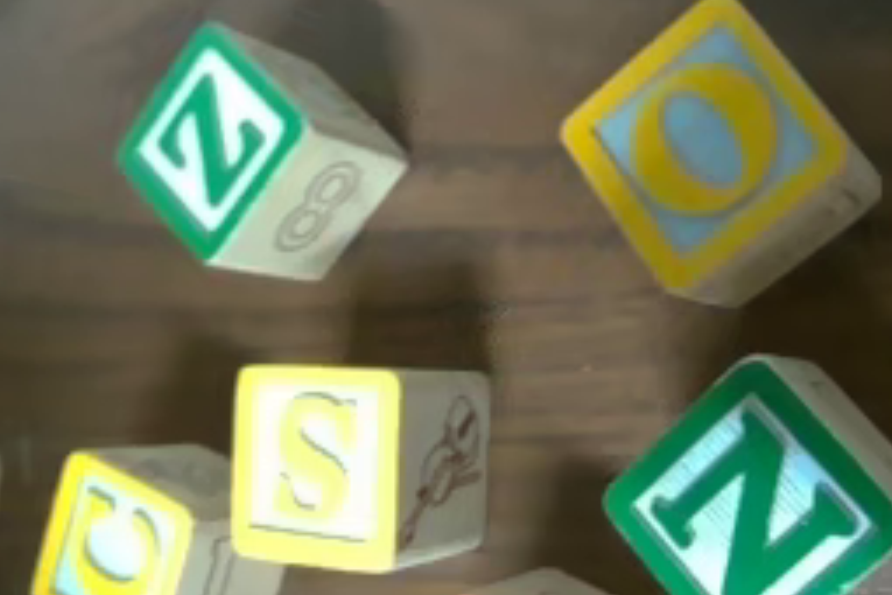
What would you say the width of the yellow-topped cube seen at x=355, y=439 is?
0.04 metres
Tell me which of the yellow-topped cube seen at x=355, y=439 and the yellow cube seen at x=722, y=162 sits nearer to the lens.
The yellow cube
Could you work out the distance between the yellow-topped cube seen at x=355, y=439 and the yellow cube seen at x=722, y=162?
0.07 metres
